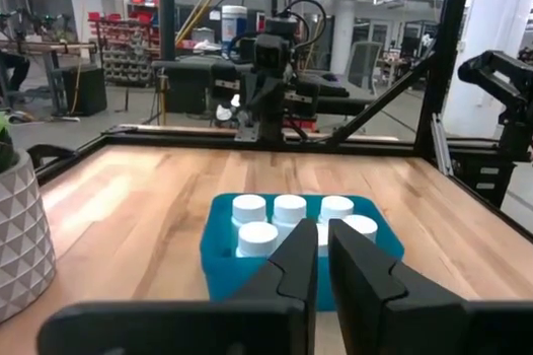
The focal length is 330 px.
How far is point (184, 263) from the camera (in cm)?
40.1
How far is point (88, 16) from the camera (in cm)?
403.2
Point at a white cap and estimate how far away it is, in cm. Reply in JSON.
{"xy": [257, 232], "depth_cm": 30.3}
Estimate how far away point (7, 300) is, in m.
0.29
